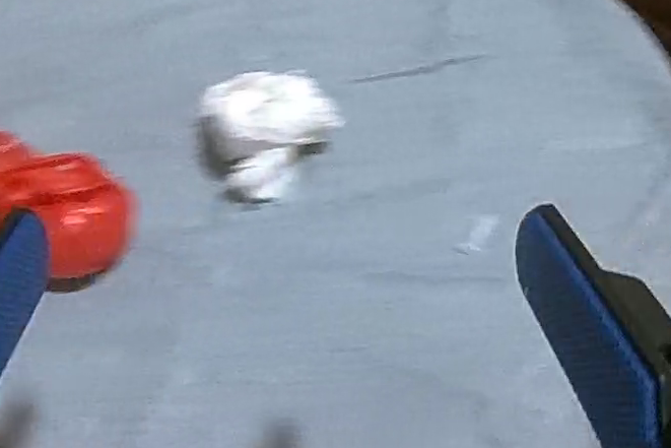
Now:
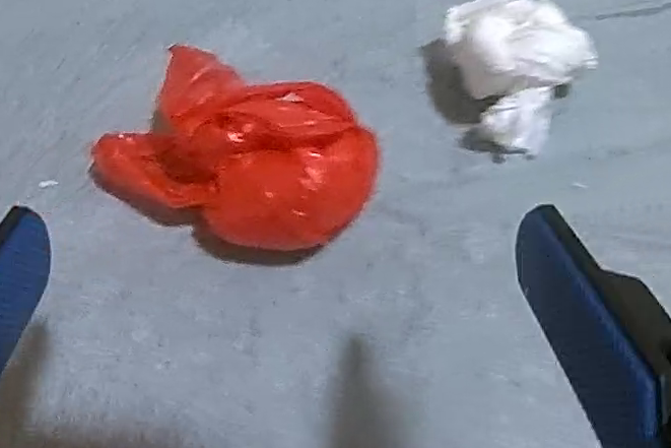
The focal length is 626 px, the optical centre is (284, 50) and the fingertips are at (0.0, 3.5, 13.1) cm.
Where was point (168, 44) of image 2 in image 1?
out of view
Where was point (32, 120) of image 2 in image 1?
out of view
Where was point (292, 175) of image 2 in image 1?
[60, 224]
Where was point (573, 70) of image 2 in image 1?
[310, 132]
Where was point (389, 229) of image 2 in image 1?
[149, 264]
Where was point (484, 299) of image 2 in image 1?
[222, 318]
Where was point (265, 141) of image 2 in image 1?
[41, 199]
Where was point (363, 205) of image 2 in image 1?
[124, 246]
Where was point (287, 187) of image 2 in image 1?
[56, 234]
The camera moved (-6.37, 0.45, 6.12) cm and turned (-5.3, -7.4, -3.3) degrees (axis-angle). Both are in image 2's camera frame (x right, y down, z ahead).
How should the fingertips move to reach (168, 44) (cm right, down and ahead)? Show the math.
Same point in image 1: out of view, so can't triangulate
Depth by eye ≈ 26.6 cm
Right of the camera = (x − centre x) × depth / focal length = (168 − 284) × 26.6 / 626 = -4.9 cm
Down from the camera = (y − centre y) × depth / focal length = (44 − 50) × 26.6 / 626 = -0.3 cm
Offset = (right, down, depth) − fingertips = (-4.9, -0.3, 26.6) − (0.0, 3.5, 13.1) = (-4.9, -3.8, 13.5) cm
Between the fingers? no
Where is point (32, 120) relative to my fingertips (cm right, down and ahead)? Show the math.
Same point in image 1: out of view, so can't triangulate
Depth by eye ≈ 23.0 cm
Right of the camera ≈ -9.9 cm
Down from the camera ≈ 2.7 cm
Offset = (right, down, depth) − fingertips = (-9.9, 2.7, 23.0) − (0.0, 3.5, 13.1) = (-9.9, -0.8, 9.9) cm
Between the fingers? no
